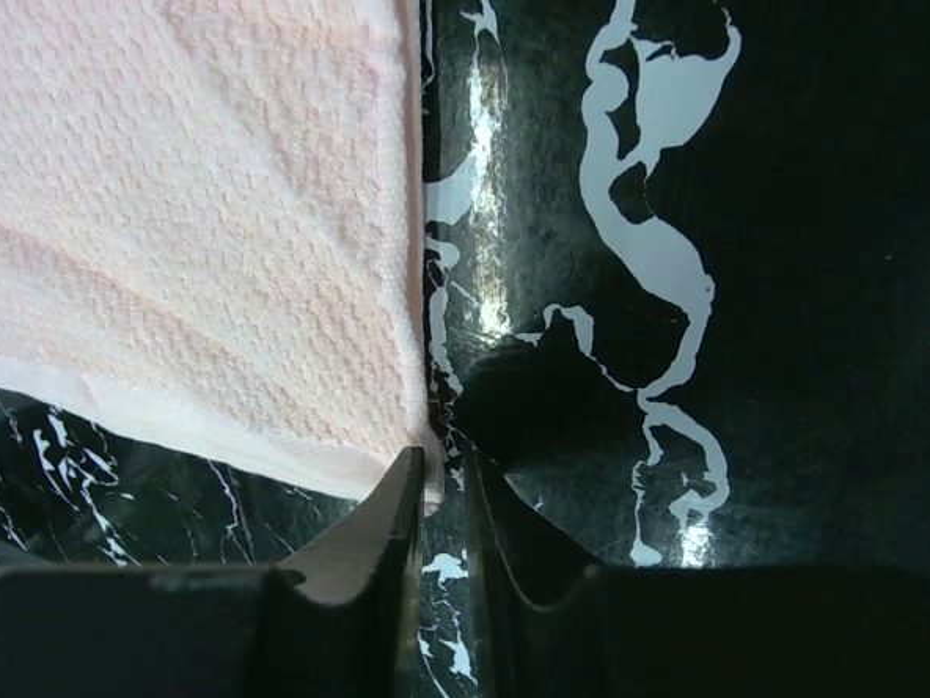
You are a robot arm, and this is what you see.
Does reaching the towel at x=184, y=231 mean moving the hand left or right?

left

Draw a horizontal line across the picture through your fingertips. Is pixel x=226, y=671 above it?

no

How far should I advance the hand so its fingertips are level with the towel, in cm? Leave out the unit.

4.3

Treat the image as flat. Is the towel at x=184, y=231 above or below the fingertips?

above

